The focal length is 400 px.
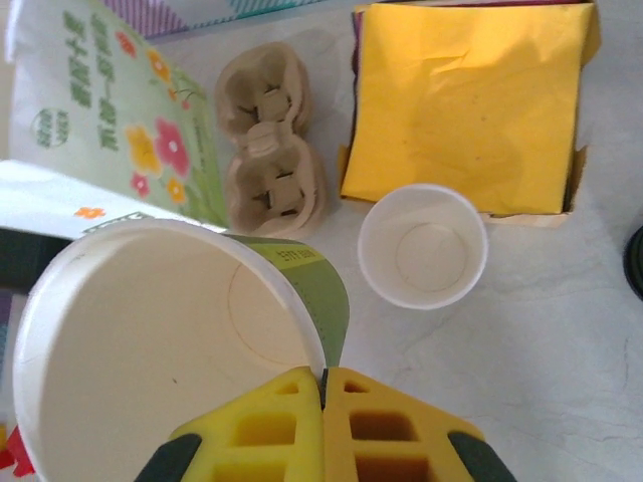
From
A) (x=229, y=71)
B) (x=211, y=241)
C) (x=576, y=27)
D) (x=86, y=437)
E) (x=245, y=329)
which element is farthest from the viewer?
(x=229, y=71)

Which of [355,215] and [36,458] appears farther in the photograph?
[355,215]

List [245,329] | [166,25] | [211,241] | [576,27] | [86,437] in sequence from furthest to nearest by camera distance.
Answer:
[166,25] > [576,27] > [245,329] > [86,437] > [211,241]

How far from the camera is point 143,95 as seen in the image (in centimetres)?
39.6

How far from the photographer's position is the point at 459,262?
1.129ft

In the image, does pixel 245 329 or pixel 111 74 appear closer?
pixel 245 329

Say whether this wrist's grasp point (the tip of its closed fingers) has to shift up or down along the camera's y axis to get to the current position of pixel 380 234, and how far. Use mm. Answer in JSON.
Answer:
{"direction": "up", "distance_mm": 41}

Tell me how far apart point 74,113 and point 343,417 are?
33.3cm

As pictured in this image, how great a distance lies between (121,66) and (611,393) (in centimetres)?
53.4

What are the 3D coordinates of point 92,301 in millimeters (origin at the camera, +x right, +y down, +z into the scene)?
(-66, 18, 115)

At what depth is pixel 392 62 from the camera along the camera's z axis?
40.1cm

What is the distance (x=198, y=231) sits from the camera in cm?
8.7

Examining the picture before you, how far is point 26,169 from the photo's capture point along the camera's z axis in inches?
10.69

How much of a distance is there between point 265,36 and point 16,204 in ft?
1.202

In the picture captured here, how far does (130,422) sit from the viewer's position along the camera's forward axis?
12.5 cm

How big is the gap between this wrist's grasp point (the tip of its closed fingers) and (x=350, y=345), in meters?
0.344

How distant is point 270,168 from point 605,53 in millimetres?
350

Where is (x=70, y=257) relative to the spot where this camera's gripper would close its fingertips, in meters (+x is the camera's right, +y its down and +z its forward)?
(-0.063, -0.031, 0.005)

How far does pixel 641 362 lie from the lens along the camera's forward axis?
336 mm

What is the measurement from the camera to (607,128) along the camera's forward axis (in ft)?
1.207

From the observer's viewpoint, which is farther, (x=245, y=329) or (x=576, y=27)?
(x=576, y=27)

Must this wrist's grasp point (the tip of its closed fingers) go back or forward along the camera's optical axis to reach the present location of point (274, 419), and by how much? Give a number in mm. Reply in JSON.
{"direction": "back", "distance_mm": 22}

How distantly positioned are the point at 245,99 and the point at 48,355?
1.343 ft

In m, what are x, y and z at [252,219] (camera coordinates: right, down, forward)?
(-0.070, -0.025, 0.430)

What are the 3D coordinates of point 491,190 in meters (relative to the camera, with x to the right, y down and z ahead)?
(0.161, -0.048, 0.363)

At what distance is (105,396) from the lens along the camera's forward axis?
121 millimetres
